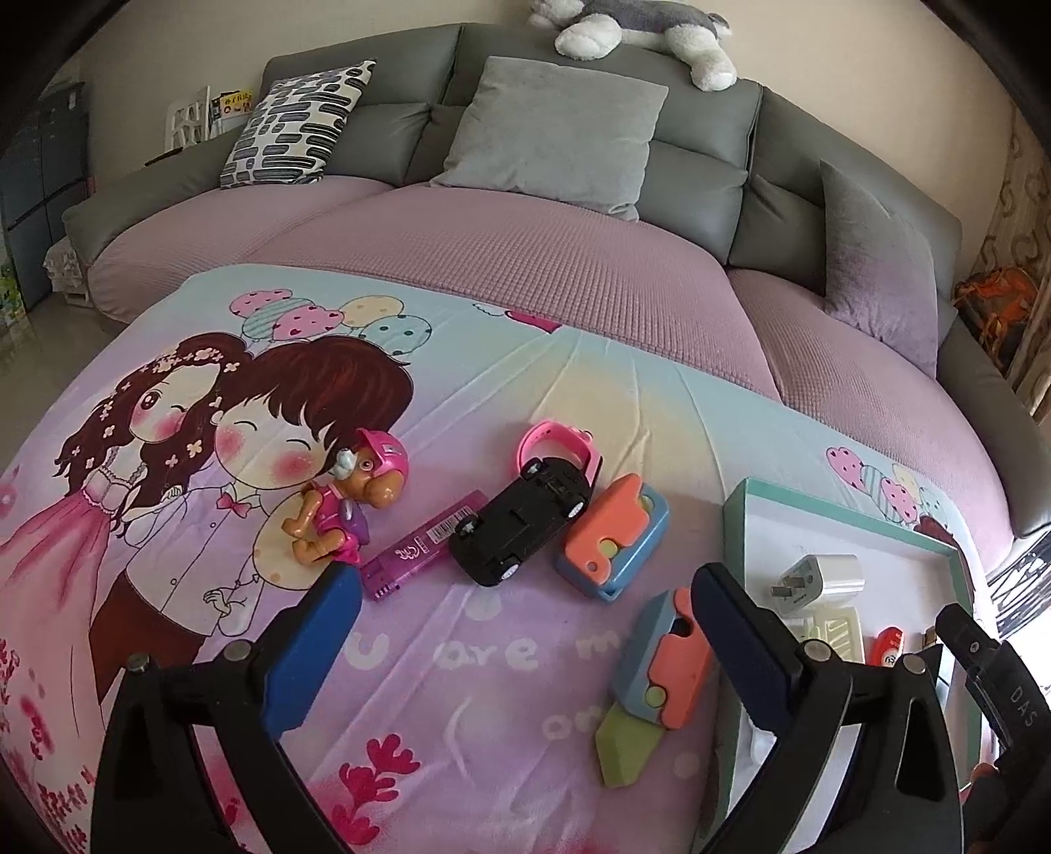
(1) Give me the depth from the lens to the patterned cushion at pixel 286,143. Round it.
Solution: 24 in
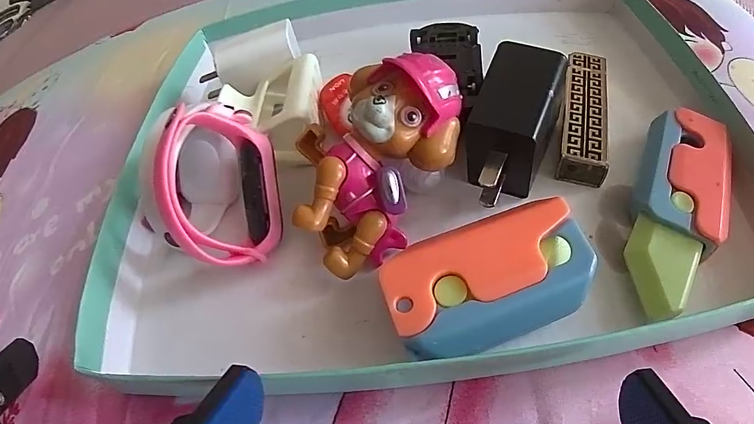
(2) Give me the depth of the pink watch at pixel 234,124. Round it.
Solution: 6 in
